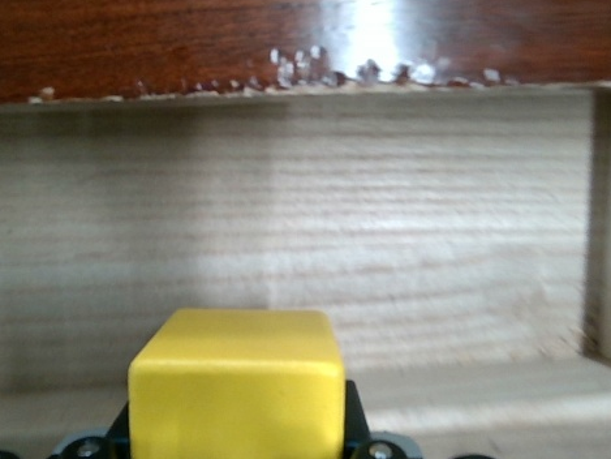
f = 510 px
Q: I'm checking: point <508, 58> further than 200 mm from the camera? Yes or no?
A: no
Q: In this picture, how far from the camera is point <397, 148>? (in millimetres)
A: approximately 213 mm
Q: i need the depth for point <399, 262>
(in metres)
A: approximately 0.219 m
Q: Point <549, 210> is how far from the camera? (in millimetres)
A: approximately 226 mm
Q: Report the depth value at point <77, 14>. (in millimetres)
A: approximately 113 mm
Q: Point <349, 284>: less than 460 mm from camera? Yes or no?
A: yes
